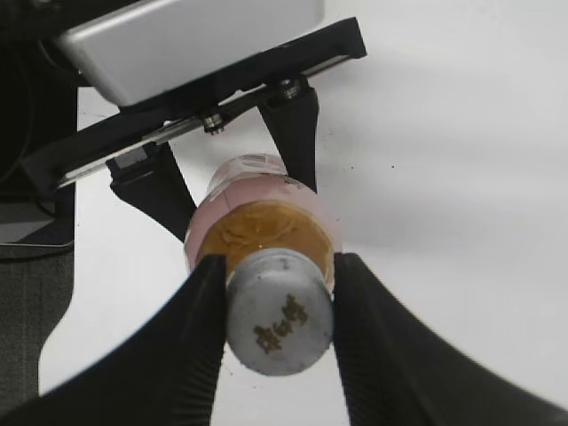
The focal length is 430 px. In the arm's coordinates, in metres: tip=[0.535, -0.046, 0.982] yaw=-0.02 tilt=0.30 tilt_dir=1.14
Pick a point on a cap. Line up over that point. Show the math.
Cap: at (279, 301)
Where the gripper would land: (281, 288)
Error right in the image ≈ -0.003 m
Error up in the image ≈ 0.003 m
Image right, in the arm's axes = (cos(yaw), sin(yaw)) = (cos(-0.02), sin(-0.02)) = (1.000, -0.020)
Image up, in the arm's axes = (-sin(yaw), cos(yaw)) = (0.020, 1.000)
Move = error right × image right + error up × image up = -0.003 × (1.000, -0.020) + 0.003 × (0.020, 1.000) = (-0.003, 0.003) m
Target = tip + move = (0.535, -0.046) + (-0.003, 0.003) = (0.532, -0.043) m
Distance to move = √((-0.003)² + 0.003²) = 0.004 m
Lined up before the move (within 0.02 m)? 0.004 < 0.02, so yes
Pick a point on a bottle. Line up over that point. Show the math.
Bottle: at (259, 217)
Where the gripper would land: (281, 288)
Error right in the image ≈ -0.004 m
Error up in the image ≈ 0.016 m
Image right, in the arm's axes = (cos(yaw), sin(yaw)) = (cos(-0.02), sin(-0.02)) = (1.000, -0.020)
Image up, in the arm's axes = (-sin(yaw), cos(yaw)) = (0.020, 1.000)
Move = error right × image right + error up × image up = -0.004 × (1.000, -0.020) + 0.016 × (0.020, 1.000) = (-0.004, 0.016) m
Target = tip + move = (0.535, -0.046) + (-0.004, 0.016) = (0.531, -0.030) m
Distance to move = √((-0.004)² + 0.016²) = 0.016 m
Lined up before the move (within 0.02 m)? 0.016 < 0.02, so yes
